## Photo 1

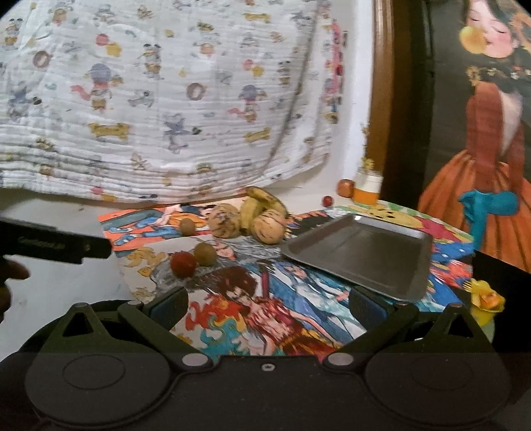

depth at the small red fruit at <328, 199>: 63.7 centimetres
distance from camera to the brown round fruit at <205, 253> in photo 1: 28.7 centimetres
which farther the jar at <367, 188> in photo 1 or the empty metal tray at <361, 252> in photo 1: The jar
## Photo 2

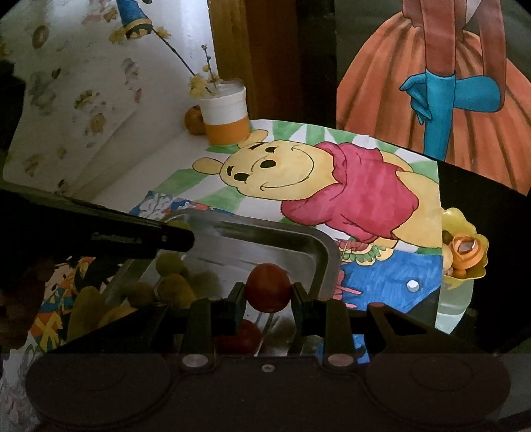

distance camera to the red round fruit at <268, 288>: 13.7 centimetres
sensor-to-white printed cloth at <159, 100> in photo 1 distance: 36.7 centimetres
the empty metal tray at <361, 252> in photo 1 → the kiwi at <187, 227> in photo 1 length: 27.9 centimetres
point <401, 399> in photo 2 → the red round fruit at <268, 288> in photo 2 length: 10.4 centimetres
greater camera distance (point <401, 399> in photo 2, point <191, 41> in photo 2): Point <191, 41> in photo 2
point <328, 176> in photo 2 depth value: 32.1 centimetres
